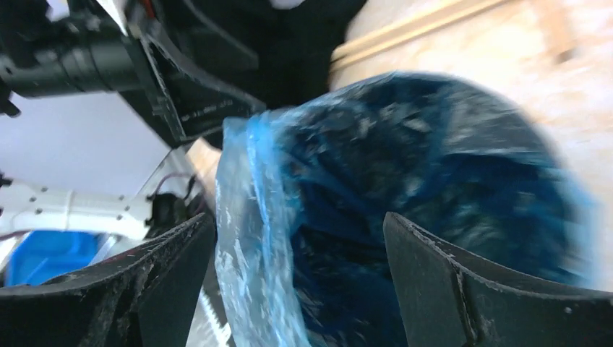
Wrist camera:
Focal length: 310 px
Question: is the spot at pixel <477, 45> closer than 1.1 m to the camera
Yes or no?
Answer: yes

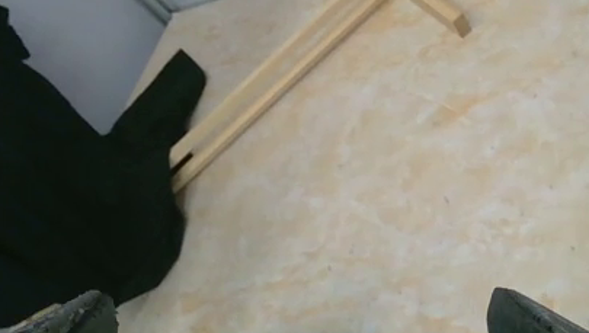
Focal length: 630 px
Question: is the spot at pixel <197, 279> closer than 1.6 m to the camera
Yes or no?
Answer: yes

